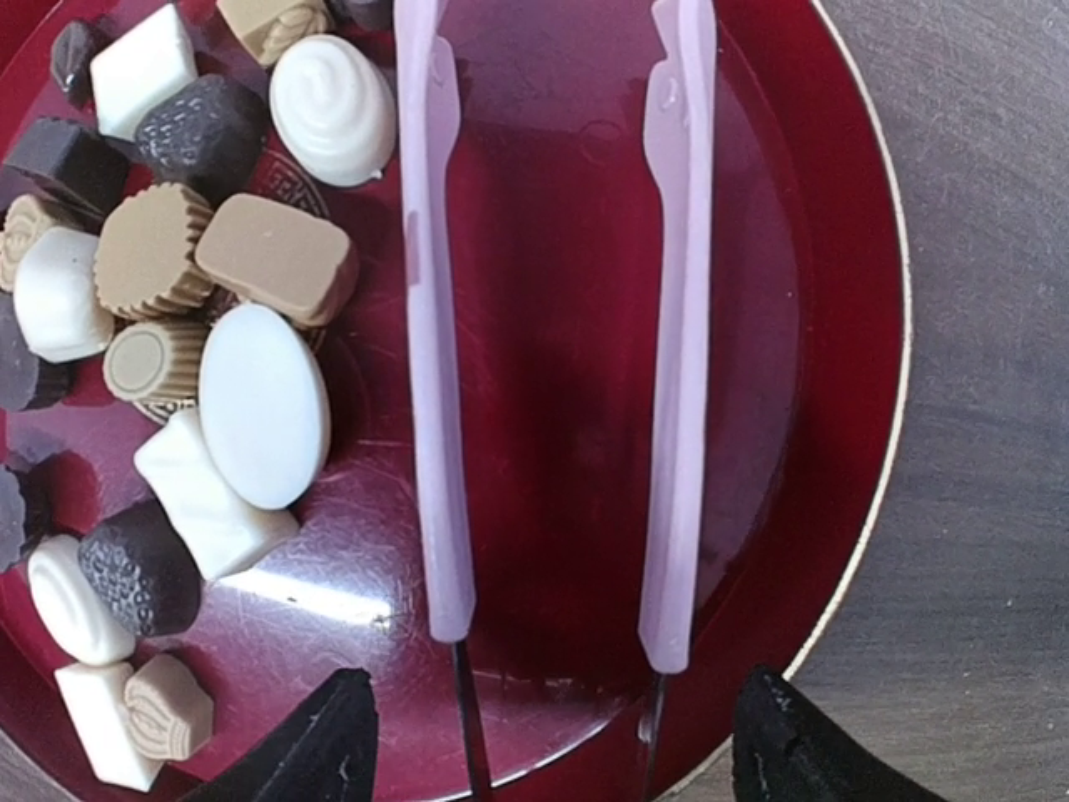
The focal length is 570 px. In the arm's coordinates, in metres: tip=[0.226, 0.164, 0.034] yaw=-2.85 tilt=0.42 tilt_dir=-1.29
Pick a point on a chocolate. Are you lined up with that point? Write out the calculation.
Chocolate: pixel (139, 567)
Where the gripper would land: (551, 642)
Offset right in the picture ~ -0.091 m
Offset up in the picture ~ 0.019 m
Picture right, in the arm's axes = (cos(yaw), sin(yaw)) = (cos(-2.85), sin(-2.85)) = (-0.958, -0.287)
Picture up, in the arm's axes = (-sin(yaw), cos(yaw)) = (0.287, -0.958)
Move = offset right * picture right + offset up * picture up = -0.091 * (-0.958, -0.287) + 0.019 * (0.287, -0.958) = (0.093, 0.008) m
Target = tip + move = (0.226, 0.164) + (0.093, 0.008) = (0.319, 0.172) m
Distance to move = sqrt(0.093**2 + 0.008**2) = 0.093 m
Lined up (within 0.02 m)? 0.093 >= 0.02, so no
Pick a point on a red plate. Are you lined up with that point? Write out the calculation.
Red plate: pixel (555, 216)
Where the gripper would land: (551, 642)
Offset right in the picture ~ 0.002 m
Offset up in the picture ~ 0.093 m
Picture right, in the arm's axes = (cos(yaw), sin(yaw)) = (cos(-2.85), sin(-2.85)) = (-0.958, -0.287)
Picture up, in the arm's axes = (-sin(yaw), cos(yaw)) = (0.287, -0.958)
Move = offset right * picture right + offset up * picture up = 0.002 * (-0.958, -0.287) + 0.093 * (0.287, -0.958) = (0.025, -0.090) m
Target = tip + move = (0.226, 0.164) + (0.025, -0.090) = (0.251, 0.074) m
Distance to move = sqrt(0.025**2 + (-0.090)**2) = 0.093 m
Lined up (within 0.02 m)? 0.093 >= 0.02, so no
